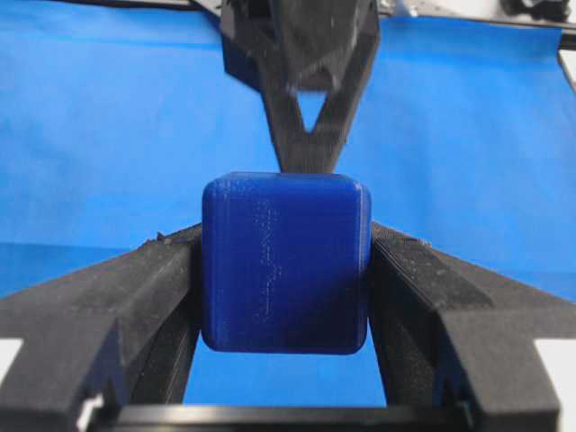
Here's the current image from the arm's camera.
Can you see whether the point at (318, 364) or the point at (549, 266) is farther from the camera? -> The point at (549, 266).
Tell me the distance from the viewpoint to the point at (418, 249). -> Roughly 12.8 cm.
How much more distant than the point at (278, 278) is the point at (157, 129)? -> Roughly 38.3 cm.
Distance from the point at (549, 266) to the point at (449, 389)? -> Roughly 40.5 cm.
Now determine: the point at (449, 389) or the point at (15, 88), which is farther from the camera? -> The point at (15, 88).
